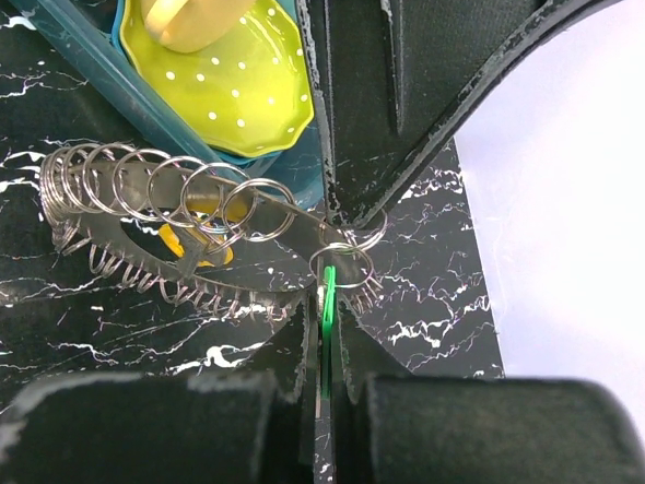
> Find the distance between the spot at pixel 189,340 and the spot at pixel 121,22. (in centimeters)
roughly 26.5 cm
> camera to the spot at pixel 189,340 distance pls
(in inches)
Looks like 14.5 in.
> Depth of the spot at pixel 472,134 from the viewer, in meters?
Maybe 0.736 m.
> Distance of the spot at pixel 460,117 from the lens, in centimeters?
Around 12.2 cm.
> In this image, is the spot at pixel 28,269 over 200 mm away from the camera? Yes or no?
yes
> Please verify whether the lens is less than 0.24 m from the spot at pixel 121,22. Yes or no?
no
